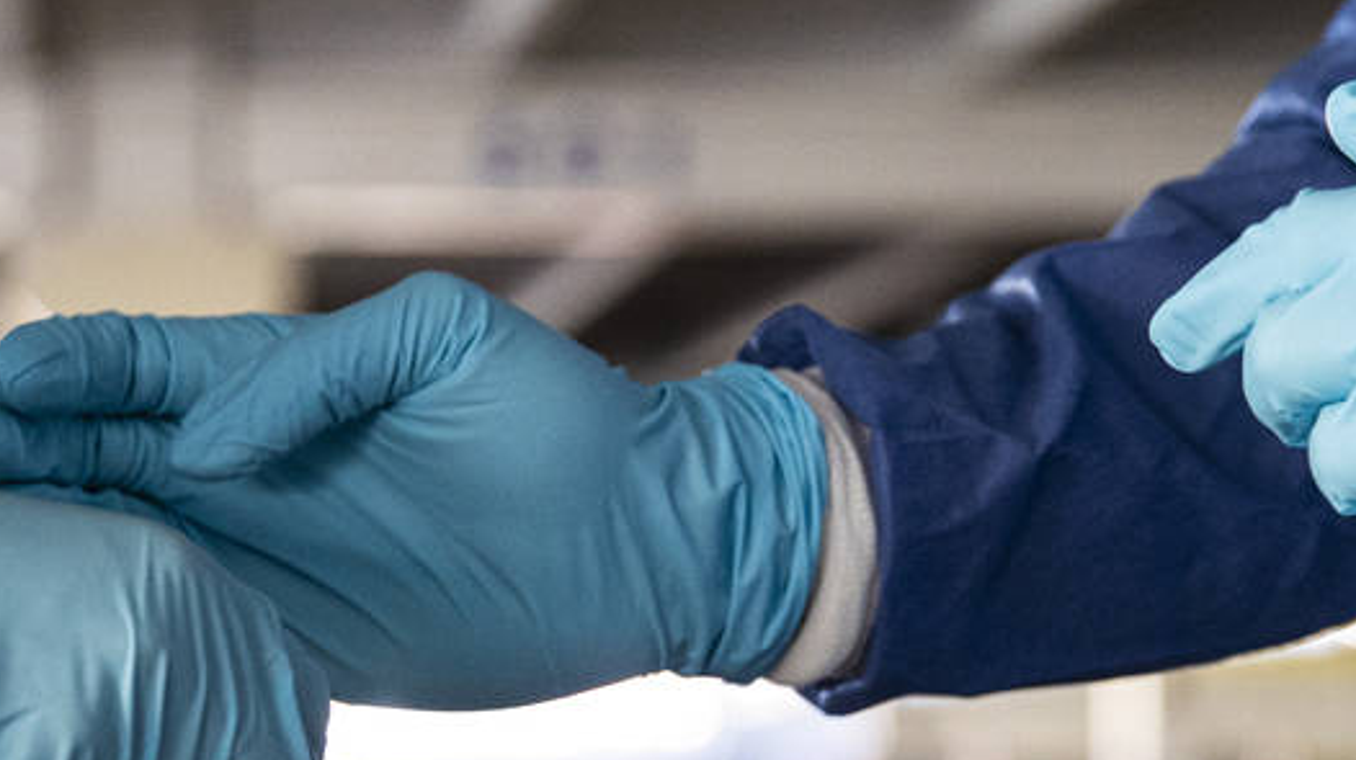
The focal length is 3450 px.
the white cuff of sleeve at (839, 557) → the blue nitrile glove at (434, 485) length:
10.9 centimeters.
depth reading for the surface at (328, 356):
77.2 centimeters.
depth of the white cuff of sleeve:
85.3 centimeters.
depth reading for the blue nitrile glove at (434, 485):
81.7 centimeters.
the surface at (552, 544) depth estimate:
83.3 centimeters.
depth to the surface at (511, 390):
81.3 centimeters.
